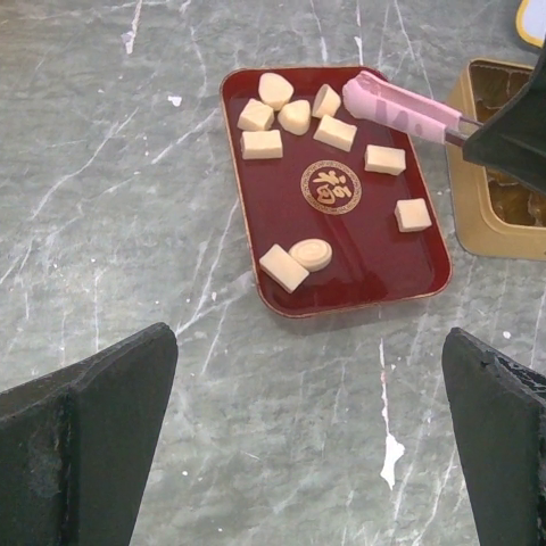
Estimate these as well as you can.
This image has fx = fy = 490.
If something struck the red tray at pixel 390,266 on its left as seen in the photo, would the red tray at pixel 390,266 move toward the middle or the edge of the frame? the edge
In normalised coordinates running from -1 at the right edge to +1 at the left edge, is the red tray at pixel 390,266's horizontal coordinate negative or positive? negative
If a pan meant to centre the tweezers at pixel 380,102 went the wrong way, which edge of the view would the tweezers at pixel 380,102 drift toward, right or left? right
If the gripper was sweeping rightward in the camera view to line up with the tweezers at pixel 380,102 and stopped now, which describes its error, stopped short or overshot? stopped short
